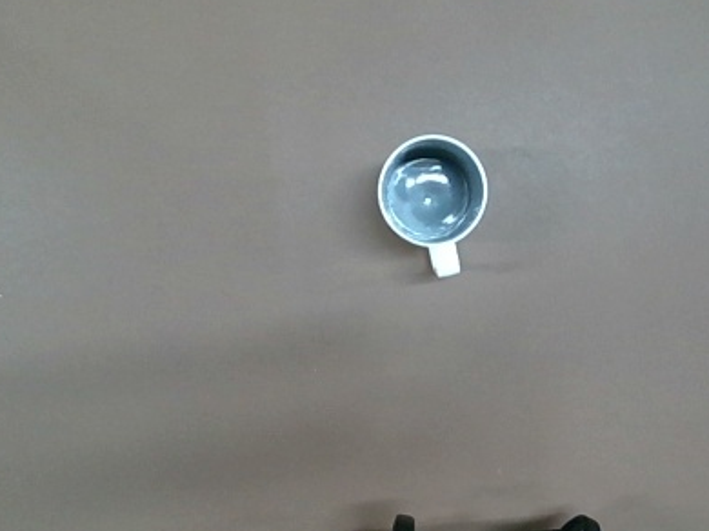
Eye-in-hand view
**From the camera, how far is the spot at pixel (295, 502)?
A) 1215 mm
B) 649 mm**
B

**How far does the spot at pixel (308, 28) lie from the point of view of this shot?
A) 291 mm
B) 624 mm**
B

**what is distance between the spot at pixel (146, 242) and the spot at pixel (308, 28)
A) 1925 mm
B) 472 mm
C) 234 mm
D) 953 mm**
C

